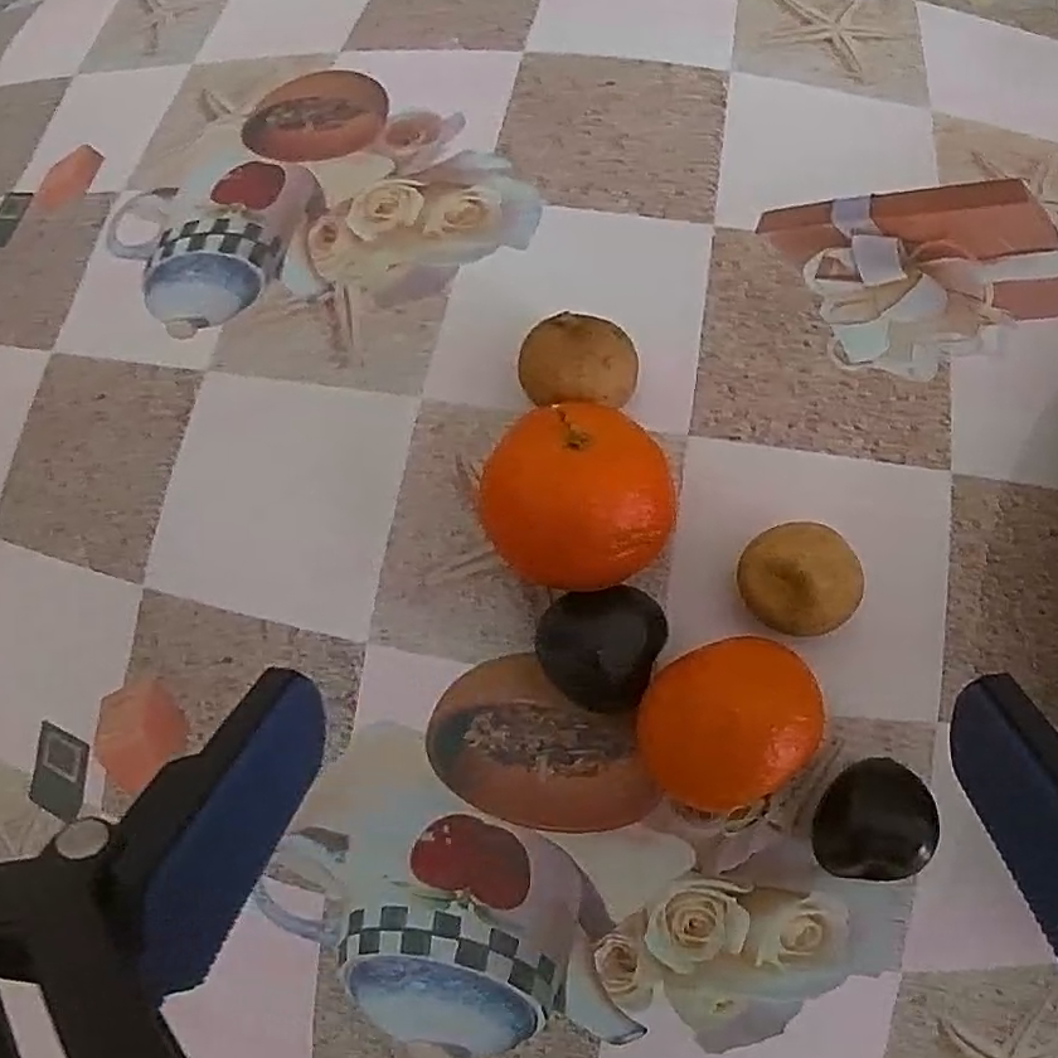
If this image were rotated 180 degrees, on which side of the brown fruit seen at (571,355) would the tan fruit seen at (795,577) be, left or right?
Left.
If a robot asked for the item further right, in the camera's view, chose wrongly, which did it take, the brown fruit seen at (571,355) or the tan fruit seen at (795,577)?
The brown fruit.
